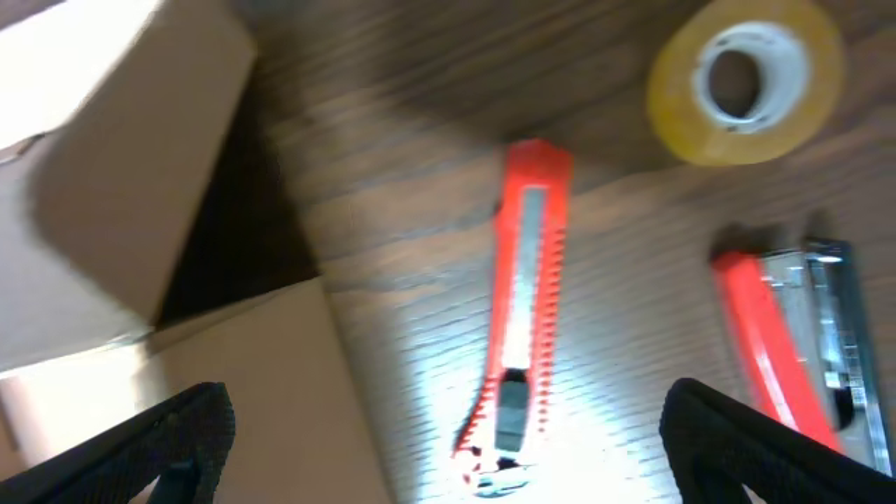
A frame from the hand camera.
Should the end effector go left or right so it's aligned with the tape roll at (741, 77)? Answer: right
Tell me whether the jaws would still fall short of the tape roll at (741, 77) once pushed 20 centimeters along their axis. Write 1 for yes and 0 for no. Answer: 0
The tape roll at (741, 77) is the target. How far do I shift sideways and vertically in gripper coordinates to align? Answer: right by 10.9 centimeters, up by 6.0 centimeters
